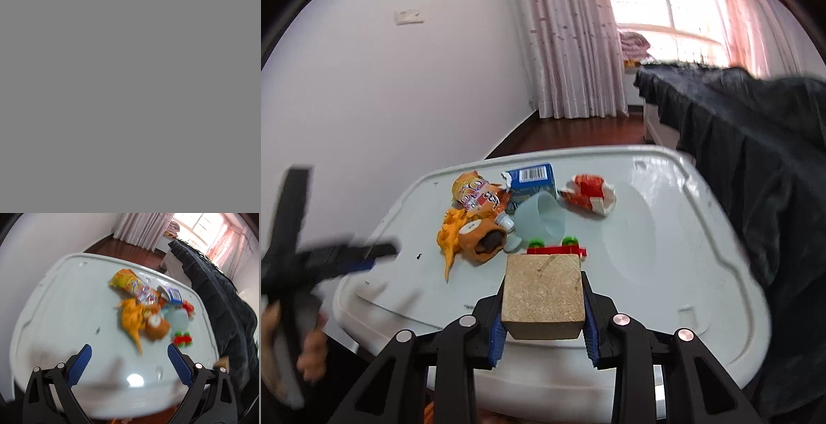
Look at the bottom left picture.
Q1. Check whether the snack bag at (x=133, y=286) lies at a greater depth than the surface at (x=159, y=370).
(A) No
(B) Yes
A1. B

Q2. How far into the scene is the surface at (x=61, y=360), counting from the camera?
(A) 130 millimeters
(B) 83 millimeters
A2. A

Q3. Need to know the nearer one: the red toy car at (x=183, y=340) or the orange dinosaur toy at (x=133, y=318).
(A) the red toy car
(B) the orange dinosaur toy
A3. B

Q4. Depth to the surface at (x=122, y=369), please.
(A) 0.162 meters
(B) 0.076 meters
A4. A

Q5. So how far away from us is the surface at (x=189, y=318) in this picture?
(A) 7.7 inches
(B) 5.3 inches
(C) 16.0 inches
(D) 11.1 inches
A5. D

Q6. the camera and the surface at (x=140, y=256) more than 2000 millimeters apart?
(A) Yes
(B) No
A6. B

